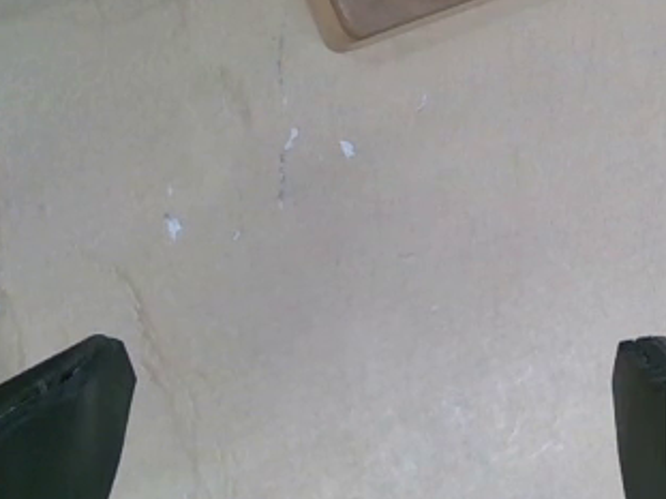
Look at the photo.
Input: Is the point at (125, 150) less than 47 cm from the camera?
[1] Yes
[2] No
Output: 1
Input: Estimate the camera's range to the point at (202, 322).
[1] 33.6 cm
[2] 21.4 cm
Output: 1
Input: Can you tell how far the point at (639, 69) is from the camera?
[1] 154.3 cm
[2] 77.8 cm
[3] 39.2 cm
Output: 3
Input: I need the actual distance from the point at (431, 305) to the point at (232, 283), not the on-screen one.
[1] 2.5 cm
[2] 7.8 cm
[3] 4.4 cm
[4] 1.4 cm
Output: 2
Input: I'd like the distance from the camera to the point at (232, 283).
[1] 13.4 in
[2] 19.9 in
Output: 1
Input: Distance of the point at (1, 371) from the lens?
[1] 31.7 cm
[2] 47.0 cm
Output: 1
